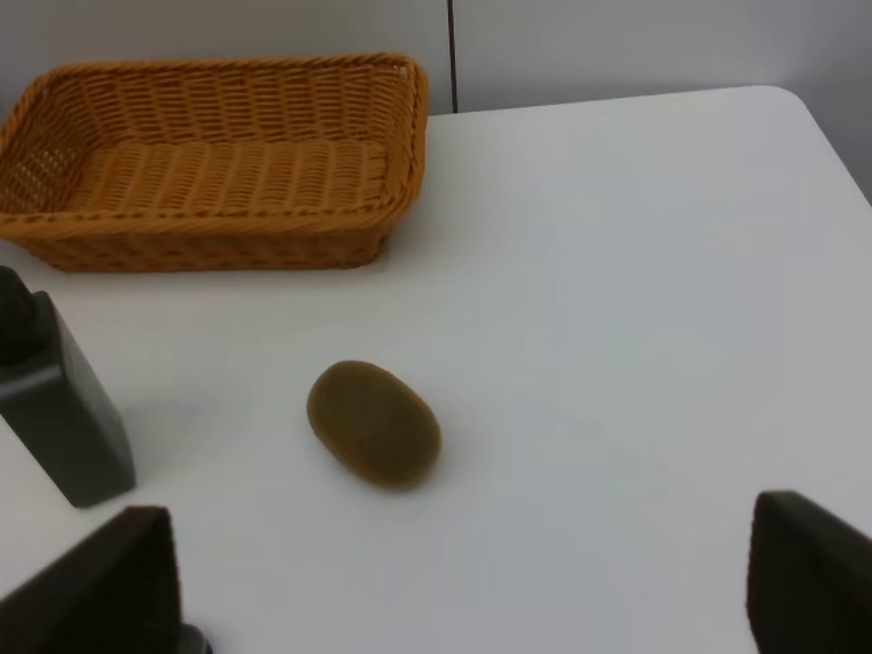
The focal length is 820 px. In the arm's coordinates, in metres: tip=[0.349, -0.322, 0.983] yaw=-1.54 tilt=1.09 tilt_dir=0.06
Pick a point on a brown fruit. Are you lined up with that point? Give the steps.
Brown fruit: pixel (374, 423)
Going straight down, the gripper lands: below the image
Gap right in the image ≈ -0.046 m
Gap up in the image ≈ 0.185 m
Image right, in the arm's axes = (cos(yaw), sin(yaw)) = (cos(-1.54), sin(-1.54)) = (0.031, -1.000)
Image up, in the arm's axes = (-sin(yaw), cos(yaw)) = (1.000, 0.031)
Move = gap right × image right + gap up × image up = -0.046 × (0.031, -1.000) + 0.185 × (1.000, 0.031) = (0.184, 0.052) m
Target = tip + move = (0.349, -0.322) + (0.184, 0.052) = (0.533, -0.270) m
Distance to move = √(0.184² + 0.052²) = 0.191 m
Lined up (within 0.02 m)? 0.191 ≥ 0.02, so no
